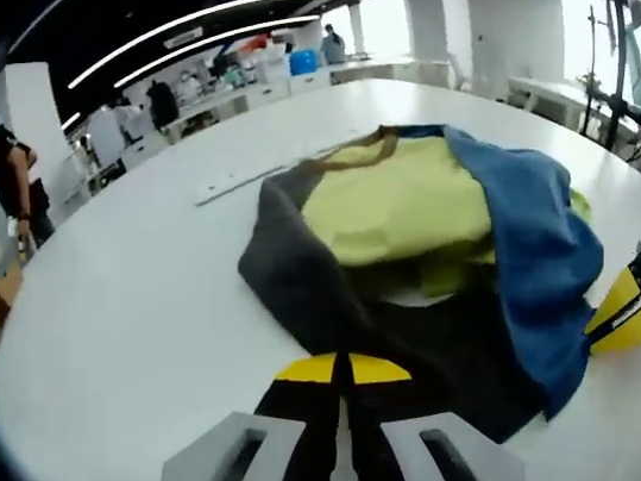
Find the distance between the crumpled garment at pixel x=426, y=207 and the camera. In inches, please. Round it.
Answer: 5in
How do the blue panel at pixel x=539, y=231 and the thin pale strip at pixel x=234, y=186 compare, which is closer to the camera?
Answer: The blue panel
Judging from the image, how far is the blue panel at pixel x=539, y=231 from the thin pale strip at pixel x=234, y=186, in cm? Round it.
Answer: 32cm
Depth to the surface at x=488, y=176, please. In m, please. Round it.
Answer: 0.12m
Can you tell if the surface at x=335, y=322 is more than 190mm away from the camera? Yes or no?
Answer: No
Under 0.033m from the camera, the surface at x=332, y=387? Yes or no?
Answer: No
